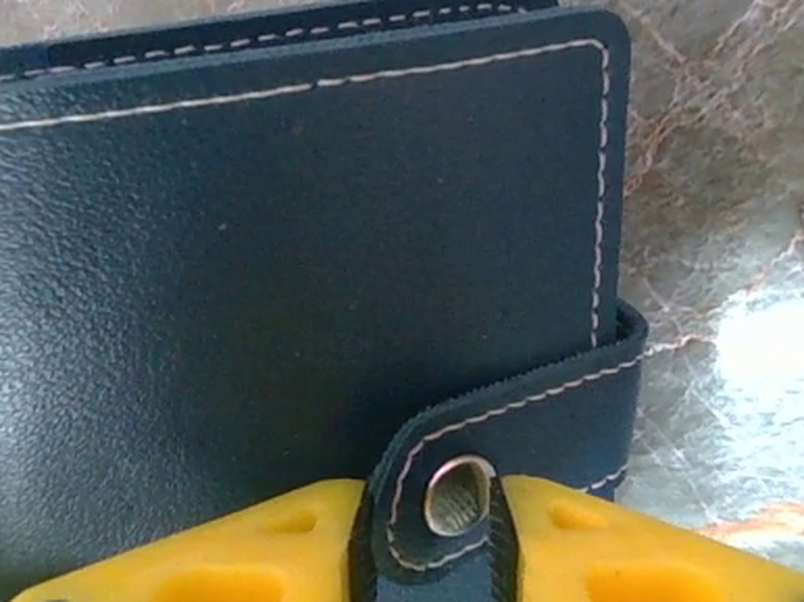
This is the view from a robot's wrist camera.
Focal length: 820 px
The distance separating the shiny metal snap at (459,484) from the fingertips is 0.5 cm.
